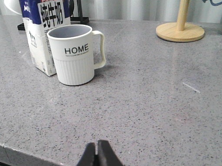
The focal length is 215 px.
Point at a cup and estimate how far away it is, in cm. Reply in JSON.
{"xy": [74, 54], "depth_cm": 38.1}
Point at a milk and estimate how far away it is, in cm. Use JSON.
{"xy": [42, 36], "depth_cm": 41.2}
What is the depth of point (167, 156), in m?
0.271
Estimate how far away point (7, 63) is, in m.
0.541
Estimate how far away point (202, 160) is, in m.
0.262
